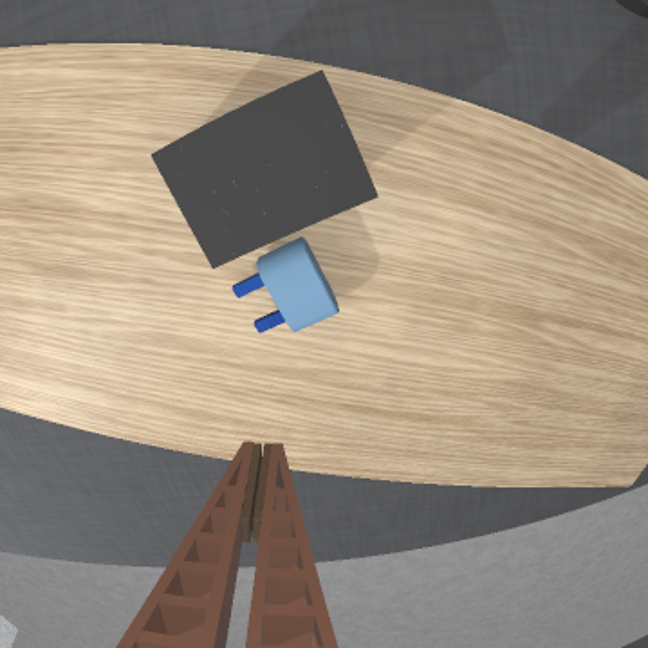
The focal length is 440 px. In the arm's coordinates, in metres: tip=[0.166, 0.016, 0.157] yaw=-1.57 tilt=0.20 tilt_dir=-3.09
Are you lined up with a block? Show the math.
Block: at (266, 170)
Spot straight below the gripper: (276, 318)
Offset right in the image ≈ -0.001 m
Offset up in the image ≈ 0.085 m
Image right, in the arm's axes = (cos(yaw), sin(yaw)) = (cos(-1.57), sin(-1.57)) = (0.001, -1.000)
Image up, in the arm's axes = (-sin(yaw), cos(yaw)) = (1.000, 0.001)
Move = offset right * image right + offset up * image up = -0.001 * (0.001, -1.000) + 0.085 * (1.000, 0.001) = (0.085, 0.001) m
New position = tip + move = (0.166, 0.016) + (0.085, 0.001) = (0.251, 0.017) m
Distance to move = sqrt(0.085^2 + 0.001^2) = 0.085 m
Lined up (within 0.02 m)? 0.085 >= 0.02, so no
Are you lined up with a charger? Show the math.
Charger: at (291, 287)
Spot straight below the gripper: (276, 318)
Offset right in the image ≈ 0.008 m
Offset up in the image ≈ 0.026 m
Image right, in the arm's axes = (cos(yaw), sin(yaw)) = (cos(-1.57), sin(-1.57)) = (0.001, -1.000)
Image up, in the arm's axes = (-sin(yaw), cos(yaw)) = (1.000, 0.001)
Move = offset right * image right + offset up * image up = 0.008 * (0.001, -1.000) + 0.026 * (1.000, 0.001) = (0.026, -0.008) m
New position = tip + move = (0.166, 0.016) + (0.026, -0.008) = (0.192, 0.008) m
Distance to move = sqrt(0.026^2 + (-0.008)^2) = 0.027 m
Lined up (within 0.02 m)? 0.027 >= 0.02, so no
